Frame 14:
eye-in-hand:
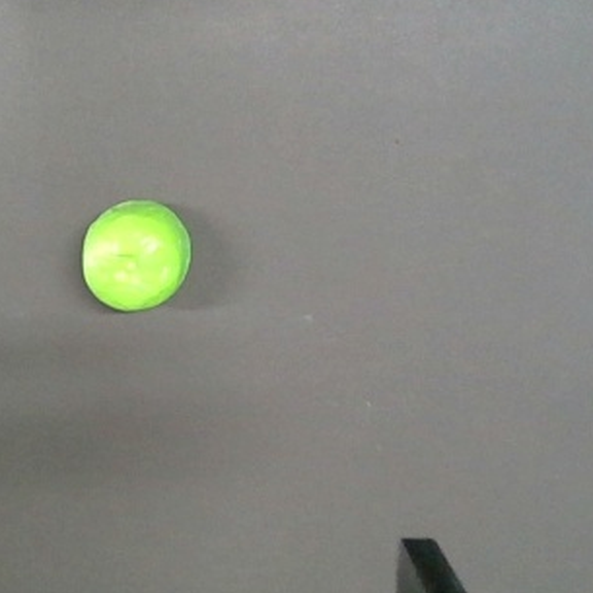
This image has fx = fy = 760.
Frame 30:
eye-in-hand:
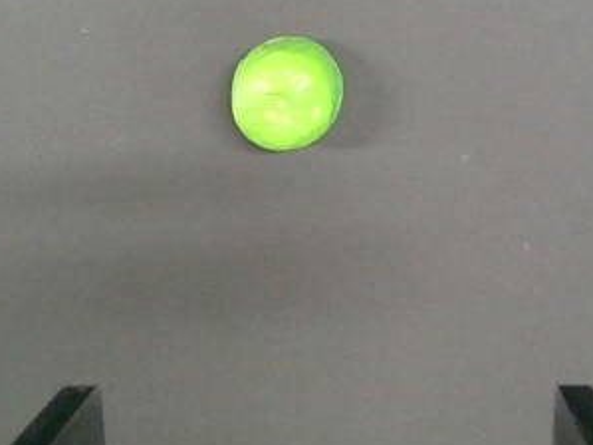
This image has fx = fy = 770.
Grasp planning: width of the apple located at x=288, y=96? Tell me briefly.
That'd be about 75 millimetres.

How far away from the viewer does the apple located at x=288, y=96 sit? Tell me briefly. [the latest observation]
Around 494 millimetres.

